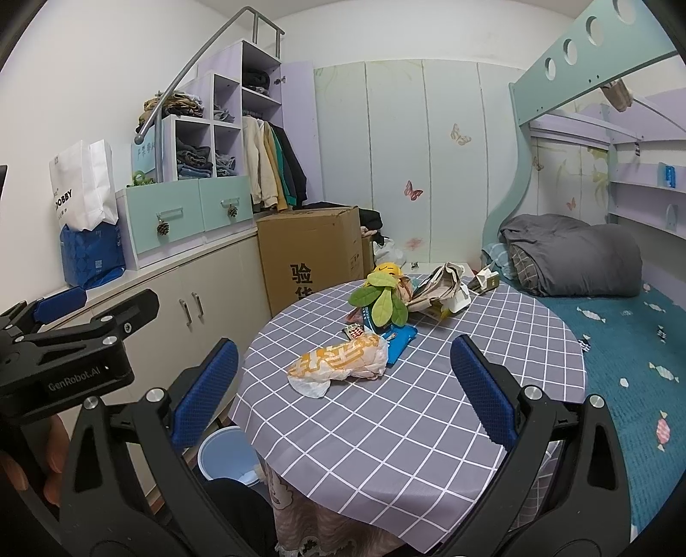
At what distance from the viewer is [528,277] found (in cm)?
102.5

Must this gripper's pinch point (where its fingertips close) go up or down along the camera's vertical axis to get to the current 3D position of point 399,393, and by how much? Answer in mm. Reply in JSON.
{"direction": "down", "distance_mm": 123}

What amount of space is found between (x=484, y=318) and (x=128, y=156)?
5.020 feet

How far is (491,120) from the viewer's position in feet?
4.548

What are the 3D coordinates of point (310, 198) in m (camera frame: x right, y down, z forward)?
(-0.232, -0.456, 1.807)

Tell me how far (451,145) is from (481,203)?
0.438 meters

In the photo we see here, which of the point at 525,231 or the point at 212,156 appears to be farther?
the point at 525,231

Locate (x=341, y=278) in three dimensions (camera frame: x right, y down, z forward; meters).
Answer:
(-0.010, 0.071, 1.225)

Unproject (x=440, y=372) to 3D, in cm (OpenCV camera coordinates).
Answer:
(12.9, 14.6, 31.5)

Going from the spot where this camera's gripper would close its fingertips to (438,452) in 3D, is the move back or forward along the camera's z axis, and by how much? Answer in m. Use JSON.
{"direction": "forward", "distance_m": 0.068}

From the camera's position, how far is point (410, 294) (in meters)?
0.472

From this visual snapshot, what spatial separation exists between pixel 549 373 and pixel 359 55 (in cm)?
205.8

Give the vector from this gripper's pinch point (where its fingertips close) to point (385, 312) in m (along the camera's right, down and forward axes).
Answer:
(0.067, 0.045, 0.300)

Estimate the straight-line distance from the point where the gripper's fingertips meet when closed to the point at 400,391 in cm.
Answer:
21.5

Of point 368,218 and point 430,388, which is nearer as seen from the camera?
point 430,388

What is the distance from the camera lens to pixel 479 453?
0.182 meters

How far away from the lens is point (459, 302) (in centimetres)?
46.0

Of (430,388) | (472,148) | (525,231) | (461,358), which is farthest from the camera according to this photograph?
(472,148)

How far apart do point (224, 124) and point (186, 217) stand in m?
0.557

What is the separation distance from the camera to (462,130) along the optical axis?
1.474m

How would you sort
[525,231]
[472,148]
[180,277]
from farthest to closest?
[472,148] → [525,231] → [180,277]

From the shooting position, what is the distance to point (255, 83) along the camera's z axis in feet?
4.642

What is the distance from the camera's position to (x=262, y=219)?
1244mm

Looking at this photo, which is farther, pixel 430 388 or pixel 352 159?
pixel 352 159

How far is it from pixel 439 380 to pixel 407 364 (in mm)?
53

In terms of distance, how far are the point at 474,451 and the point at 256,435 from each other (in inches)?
9.31

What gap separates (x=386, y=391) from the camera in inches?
11.67
